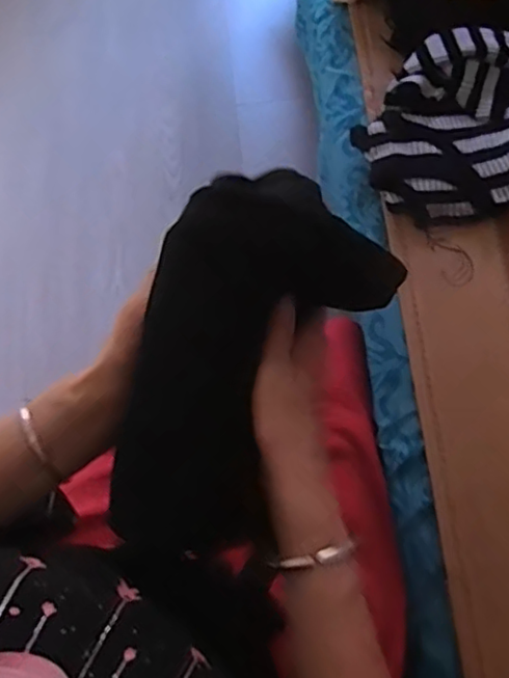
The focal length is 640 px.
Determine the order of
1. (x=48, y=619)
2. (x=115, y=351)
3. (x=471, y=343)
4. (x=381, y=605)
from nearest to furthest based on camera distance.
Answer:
(x=48, y=619) → (x=115, y=351) → (x=381, y=605) → (x=471, y=343)

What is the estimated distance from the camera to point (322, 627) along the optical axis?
35.2 cm

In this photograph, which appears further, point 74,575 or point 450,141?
point 450,141

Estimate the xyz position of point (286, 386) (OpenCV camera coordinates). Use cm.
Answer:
(1.9, 2.8, 38.2)

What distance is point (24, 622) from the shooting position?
0.946 feet

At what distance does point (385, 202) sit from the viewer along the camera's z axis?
0.66 m

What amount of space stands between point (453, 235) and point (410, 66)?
0.606 feet

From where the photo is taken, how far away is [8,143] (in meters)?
1.47

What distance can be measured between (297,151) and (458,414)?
884 millimetres

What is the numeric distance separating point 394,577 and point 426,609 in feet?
0.13

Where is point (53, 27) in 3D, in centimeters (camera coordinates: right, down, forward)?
(-46.7, -72.8, 146.0)

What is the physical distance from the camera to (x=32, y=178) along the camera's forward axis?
4.821 ft

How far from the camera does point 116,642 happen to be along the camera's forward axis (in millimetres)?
304

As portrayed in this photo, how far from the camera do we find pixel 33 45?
1466mm

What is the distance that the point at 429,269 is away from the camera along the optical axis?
64.6cm

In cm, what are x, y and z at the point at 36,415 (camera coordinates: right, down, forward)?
(-13.4, 4.7, 40.7)

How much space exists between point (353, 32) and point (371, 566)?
23.23 inches

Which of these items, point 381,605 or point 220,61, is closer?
point 381,605

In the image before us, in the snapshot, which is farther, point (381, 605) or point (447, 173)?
point (447, 173)

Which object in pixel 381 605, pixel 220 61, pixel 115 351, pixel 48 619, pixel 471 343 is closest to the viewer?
pixel 48 619

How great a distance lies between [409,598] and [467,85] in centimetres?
50.8

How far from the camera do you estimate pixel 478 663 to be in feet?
1.83

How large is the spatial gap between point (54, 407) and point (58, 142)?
122.6cm
